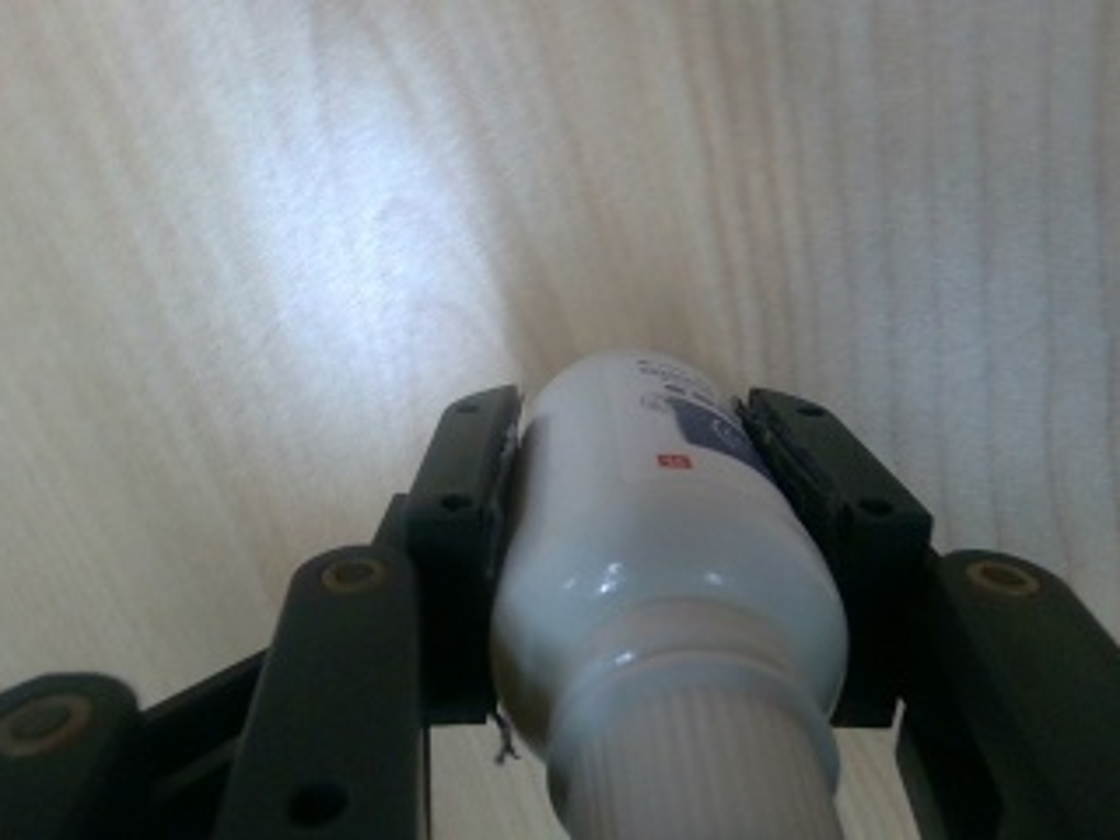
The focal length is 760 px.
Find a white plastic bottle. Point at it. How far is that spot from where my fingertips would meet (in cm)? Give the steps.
Where the fingertips would meet: pixel (615, 463), depth ≈ 11.2 cm
White plastic bottle: pixel (666, 652), depth ≈ 6.0 cm
Forward = object depth - fingertip depth = 6.0 - 11.2 = -5.2 cm
Right of the fingertips ≈ 0.0 cm
Down from the fingertips ≈ 1.2 cm
Straight-line distance = √(forward² + right² + down²) = √((-5.2)² + 0.0² + 1.2²) = 5.3 cm
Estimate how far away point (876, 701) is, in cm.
7.7
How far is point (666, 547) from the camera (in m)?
0.066
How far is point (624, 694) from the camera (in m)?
0.059
